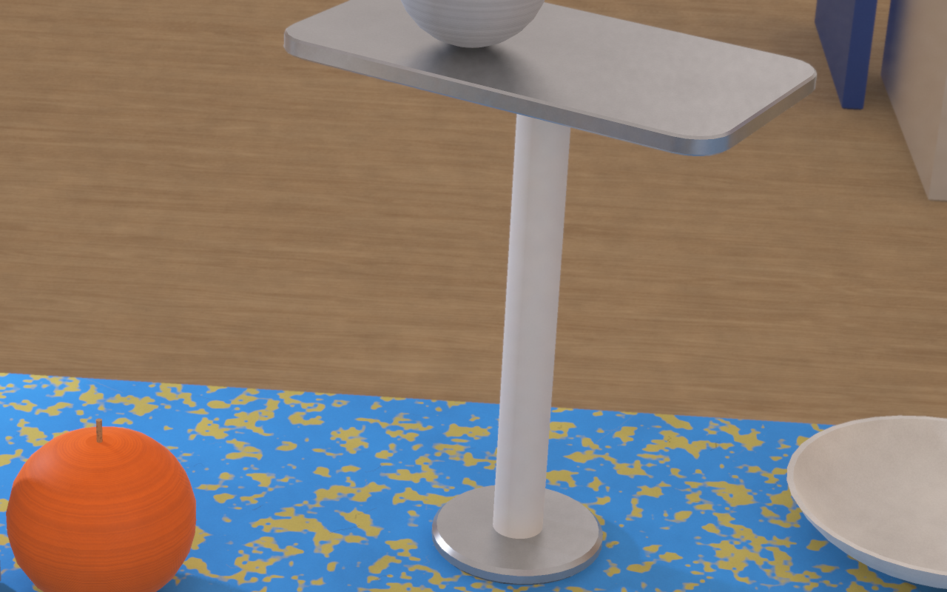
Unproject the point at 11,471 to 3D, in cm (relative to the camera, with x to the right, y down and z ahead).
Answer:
(-21.8, 8.3, 100.6)

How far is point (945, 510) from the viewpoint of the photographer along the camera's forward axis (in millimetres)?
1006

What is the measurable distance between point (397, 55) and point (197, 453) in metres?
0.266

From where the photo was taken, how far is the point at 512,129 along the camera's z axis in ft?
11.386

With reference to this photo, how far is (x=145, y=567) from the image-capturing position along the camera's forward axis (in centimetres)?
87.7

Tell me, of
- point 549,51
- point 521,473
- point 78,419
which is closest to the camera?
point 549,51

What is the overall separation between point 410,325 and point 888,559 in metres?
1.898

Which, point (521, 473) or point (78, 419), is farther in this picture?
point (78, 419)

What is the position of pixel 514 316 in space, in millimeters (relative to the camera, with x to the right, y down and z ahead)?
(18, 9, 914)

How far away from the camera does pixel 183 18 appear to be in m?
3.909

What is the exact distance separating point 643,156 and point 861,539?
243.6 cm

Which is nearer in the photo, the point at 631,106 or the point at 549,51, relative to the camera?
the point at 631,106

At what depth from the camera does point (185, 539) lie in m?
0.893

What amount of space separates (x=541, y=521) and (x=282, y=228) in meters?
2.137

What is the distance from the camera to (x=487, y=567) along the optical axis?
3.073 feet

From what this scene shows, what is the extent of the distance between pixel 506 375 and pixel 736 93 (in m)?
0.173

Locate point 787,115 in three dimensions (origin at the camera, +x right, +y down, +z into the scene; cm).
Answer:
(53.0, -30.5, 359.4)

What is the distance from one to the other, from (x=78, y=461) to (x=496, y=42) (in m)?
0.243

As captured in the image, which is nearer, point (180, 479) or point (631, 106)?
point (631, 106)

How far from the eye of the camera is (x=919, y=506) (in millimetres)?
1008

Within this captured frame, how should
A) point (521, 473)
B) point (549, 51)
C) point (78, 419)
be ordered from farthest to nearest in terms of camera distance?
point (78, 419), point (521, 473), point (549, 51)

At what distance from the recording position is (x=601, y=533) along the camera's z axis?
969mm

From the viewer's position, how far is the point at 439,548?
0.954 metres
